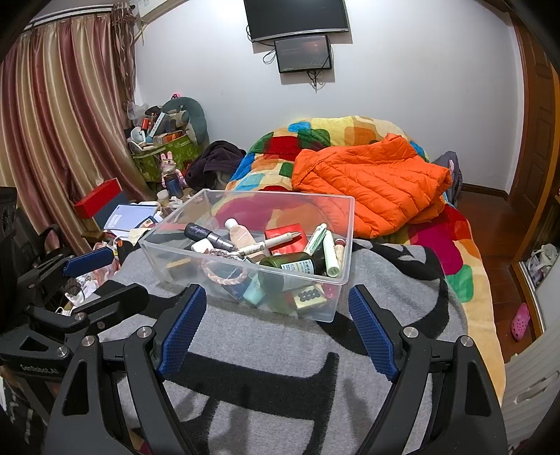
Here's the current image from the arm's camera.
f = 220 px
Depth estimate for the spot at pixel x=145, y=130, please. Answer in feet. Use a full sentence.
The camera is separated from the spot at pixel x=145, y=130 by 5.3 ft.

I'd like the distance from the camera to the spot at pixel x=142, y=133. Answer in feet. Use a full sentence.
Along the camera's viewing axis, the spot at pixel x=142, y=133 is 5.3 ft out.

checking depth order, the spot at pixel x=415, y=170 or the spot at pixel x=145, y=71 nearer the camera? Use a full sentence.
When the spot at pixel x=415, y=170 and the spot at pixel x=145, y=71 are compared by distance to the camera, the closer is the spot at pixel x=415, y=170.

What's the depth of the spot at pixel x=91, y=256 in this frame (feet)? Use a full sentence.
The estimated depth of the spot at pixel x=91, y=256 from the camera is 0.5 ft.

